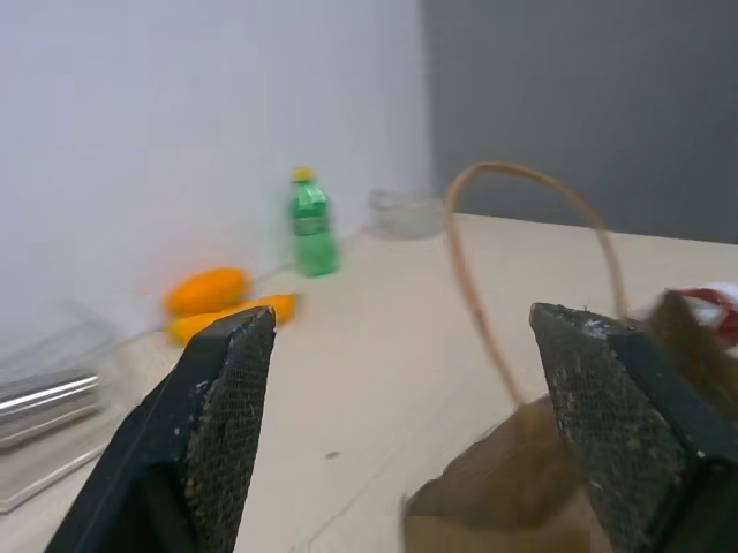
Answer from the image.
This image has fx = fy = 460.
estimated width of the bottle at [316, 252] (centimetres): 5
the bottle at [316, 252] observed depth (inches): 27
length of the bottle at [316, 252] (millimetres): 163
